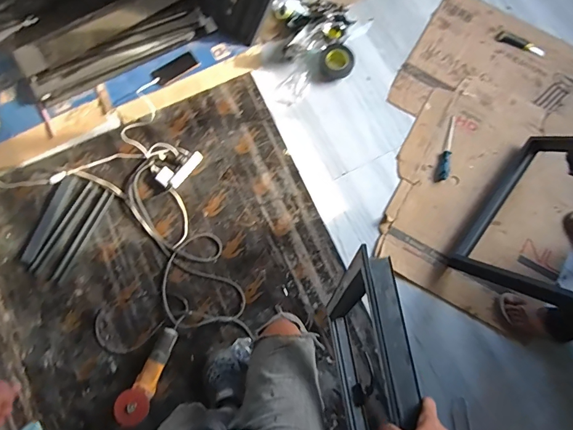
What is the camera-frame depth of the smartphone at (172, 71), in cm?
155.6
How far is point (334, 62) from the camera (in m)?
1.510
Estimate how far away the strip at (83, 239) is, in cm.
141.2
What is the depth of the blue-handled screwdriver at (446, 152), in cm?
148.0
